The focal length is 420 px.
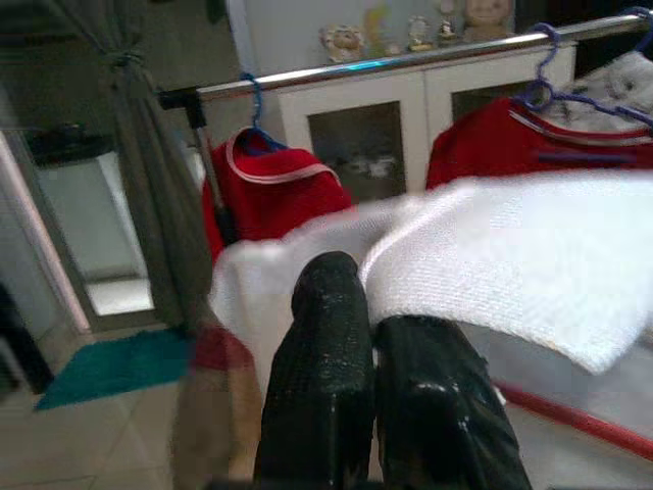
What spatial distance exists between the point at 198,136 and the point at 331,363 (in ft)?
1.796

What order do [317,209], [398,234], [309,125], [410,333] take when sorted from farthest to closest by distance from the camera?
[309,125] > [317,209] > [398,234] > [410,333]

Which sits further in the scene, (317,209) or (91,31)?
(91,31)

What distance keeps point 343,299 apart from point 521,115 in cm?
59.8

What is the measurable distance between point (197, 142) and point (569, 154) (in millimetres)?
486

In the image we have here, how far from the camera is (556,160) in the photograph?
55.2 cm

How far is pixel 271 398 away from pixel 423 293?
0.029 metres

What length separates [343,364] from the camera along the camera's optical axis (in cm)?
6.1

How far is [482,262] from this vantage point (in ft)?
0.249

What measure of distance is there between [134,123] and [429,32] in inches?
34.64

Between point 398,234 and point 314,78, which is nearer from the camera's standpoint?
point 398,234

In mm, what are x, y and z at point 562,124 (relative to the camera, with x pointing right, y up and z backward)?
(303, 157, -543)

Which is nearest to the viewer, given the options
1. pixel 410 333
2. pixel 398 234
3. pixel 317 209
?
pixel 410 333

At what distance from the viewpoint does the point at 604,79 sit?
0.553m

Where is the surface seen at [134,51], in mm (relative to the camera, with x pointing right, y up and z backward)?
(-536, 531, -1144)

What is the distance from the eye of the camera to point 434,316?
0.067 meters

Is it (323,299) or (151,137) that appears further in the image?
(151,137)

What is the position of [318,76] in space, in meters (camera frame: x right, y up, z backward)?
(-0.014, 0.221, -0.548)

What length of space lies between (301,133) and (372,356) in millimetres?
971

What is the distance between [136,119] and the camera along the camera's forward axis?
1.180m

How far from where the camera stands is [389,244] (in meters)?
0.085

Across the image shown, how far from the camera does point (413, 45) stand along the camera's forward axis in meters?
1.212

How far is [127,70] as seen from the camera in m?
1.131
